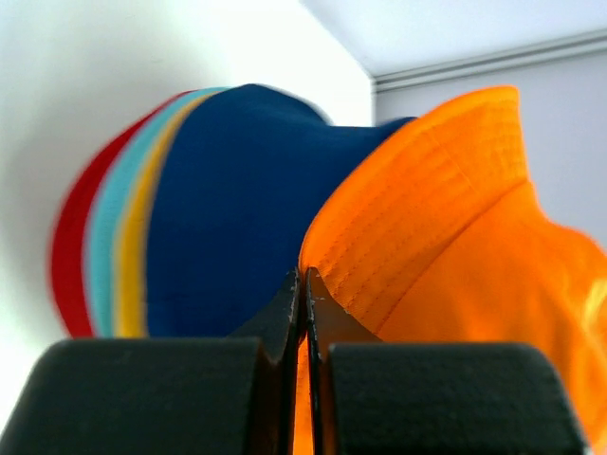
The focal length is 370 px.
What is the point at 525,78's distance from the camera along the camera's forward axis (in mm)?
698

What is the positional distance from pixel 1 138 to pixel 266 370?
274 mm

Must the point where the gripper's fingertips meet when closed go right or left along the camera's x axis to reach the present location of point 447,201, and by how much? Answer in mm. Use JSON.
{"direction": "right", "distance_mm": 65}

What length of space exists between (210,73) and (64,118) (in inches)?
6.28

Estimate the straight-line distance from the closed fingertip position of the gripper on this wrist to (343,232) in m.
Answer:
0.024

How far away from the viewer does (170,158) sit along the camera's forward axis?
0.619 ft

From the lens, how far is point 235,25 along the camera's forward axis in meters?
0.407

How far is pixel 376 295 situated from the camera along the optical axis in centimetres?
15.9

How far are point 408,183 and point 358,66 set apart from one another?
2.043 feet

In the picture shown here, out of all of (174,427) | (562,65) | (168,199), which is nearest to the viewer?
(174,427)

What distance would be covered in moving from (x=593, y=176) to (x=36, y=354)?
0.819 m

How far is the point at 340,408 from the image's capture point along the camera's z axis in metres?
0.032

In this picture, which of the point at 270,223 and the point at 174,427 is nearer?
the point at 174,427

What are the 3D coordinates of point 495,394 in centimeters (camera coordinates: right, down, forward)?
(1.6, 1.4, 3.1)

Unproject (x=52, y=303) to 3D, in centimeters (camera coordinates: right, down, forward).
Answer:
(-17.8, 5.1, 25.6)

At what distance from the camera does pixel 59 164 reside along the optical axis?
0.846 feet

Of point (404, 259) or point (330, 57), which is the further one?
point (330, 57)

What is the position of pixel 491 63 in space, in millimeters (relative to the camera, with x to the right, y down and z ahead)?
(359, -326, 713)

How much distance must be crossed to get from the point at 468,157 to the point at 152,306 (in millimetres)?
163

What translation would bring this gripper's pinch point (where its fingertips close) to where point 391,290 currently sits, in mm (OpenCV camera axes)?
(38, 8, 11)

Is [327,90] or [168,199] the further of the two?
[327,90]

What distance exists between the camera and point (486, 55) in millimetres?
709

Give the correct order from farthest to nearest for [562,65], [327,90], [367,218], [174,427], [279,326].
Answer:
[562,65]
[327,90]
[367,218]
[279,326]
[174,427]

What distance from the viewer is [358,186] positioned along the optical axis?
0.151 meters

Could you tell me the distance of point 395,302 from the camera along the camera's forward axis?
6.30 inches

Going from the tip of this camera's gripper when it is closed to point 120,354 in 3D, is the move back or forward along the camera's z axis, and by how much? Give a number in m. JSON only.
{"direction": "back", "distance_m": 0.115}

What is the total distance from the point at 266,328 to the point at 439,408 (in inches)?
2.33
